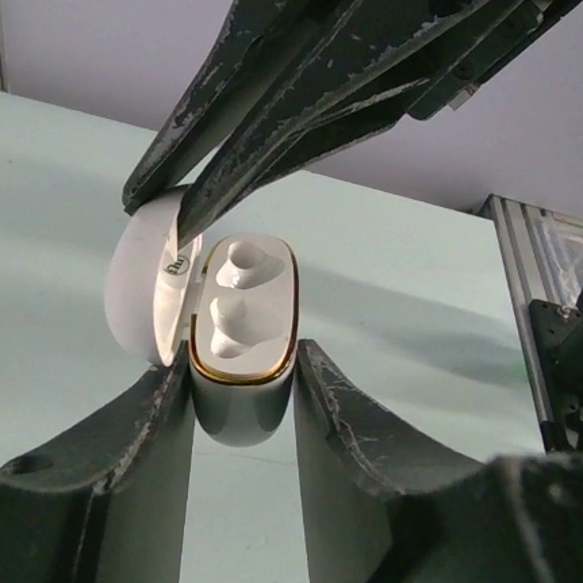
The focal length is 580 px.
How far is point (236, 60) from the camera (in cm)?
11.7
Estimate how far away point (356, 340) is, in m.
0.581
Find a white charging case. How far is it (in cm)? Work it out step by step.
Position in the image: (223, 307)
Edges: (109, 272), (292, 361)
Apparent size = √((292 − 109)² + (361 − 272)²) = 203 px
Actual size ≈ 4.3 cm
Depth = focal length × actual size / apparent size = 580 × 4.3 / 203 = 12.3 cm
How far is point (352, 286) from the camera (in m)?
0.637
